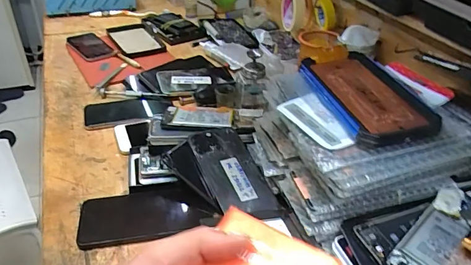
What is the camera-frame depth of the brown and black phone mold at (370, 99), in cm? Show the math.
Opposite edges: (307, 58), (408, 139)
Physical span across the line of sight: about 15.0 cm
Span in the image = sqrt((408 - 307)^2 + (139 - 58)^2) = 129 px
Focal length: about 390 px
Distance = focal length * physical span / span in the image = 390 * 15.0 / 129 = 45.3 cm
